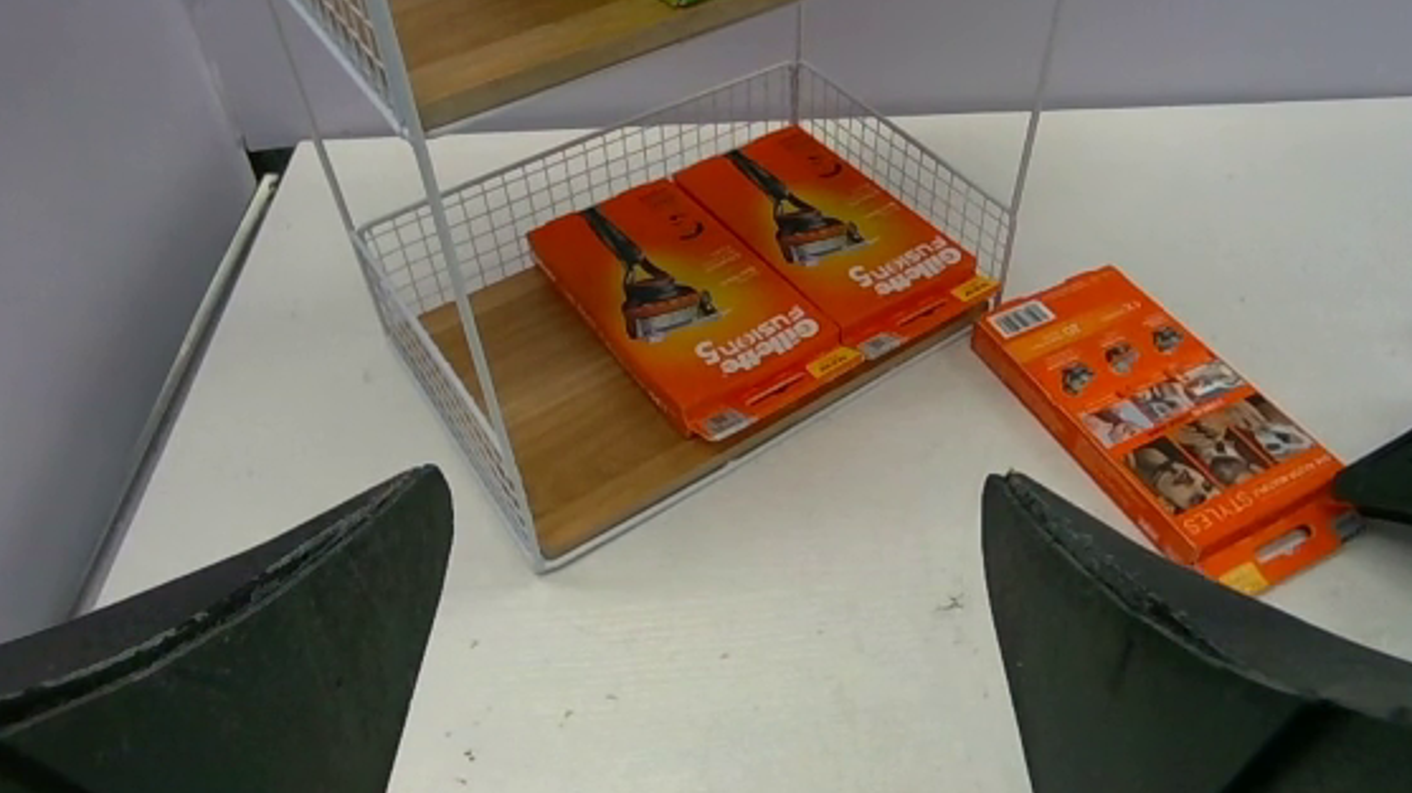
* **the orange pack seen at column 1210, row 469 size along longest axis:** 0.19 m.
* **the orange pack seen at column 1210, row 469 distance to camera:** 0.48 m.
